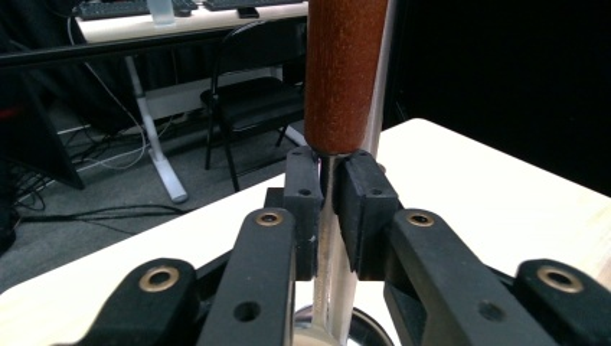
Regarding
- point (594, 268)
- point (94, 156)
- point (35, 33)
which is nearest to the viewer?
point (594, 268)

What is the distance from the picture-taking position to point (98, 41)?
103.4cm

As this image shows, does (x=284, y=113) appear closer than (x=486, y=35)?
No

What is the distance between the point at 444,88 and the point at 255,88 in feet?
2.787

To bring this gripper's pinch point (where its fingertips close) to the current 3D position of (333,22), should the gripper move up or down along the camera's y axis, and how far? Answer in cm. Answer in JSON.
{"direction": "up", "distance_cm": 4.6}

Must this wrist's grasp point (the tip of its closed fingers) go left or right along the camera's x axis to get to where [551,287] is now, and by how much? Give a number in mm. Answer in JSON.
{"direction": "right", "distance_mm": 35}

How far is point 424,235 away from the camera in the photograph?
0.225 ft

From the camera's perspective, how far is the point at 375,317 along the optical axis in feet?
1.128

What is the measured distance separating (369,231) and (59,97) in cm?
223.8

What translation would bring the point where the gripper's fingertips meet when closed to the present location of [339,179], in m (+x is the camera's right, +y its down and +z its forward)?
(0.001, -0.005, -0.012)

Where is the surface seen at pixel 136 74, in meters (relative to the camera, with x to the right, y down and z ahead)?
(-0.807, -0.472, 1.481)

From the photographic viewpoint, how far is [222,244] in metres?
0.434

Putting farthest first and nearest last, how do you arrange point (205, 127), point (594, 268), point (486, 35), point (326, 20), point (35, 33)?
point (205, 127) → point (35, 33) → point (486, 35) → point (594, 268) → point (326, 20)

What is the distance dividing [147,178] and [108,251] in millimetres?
1404

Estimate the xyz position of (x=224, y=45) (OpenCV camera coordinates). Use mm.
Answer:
(-275, -432, 1054)

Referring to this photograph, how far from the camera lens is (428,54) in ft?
4.142

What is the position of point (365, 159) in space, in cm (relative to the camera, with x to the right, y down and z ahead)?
(1.9, -0.4, 9.9)

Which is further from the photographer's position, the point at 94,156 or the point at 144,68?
the point at 94,156

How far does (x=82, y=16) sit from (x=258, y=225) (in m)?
1.425

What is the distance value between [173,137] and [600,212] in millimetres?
2090

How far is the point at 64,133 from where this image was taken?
1.963 meters

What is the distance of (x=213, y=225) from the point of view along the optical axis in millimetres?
464

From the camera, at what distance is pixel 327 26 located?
80mm

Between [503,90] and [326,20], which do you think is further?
[503,90]

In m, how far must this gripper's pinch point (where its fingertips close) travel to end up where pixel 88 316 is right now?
0.377

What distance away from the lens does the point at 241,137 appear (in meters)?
1.254

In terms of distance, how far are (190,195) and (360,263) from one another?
63.58 inches
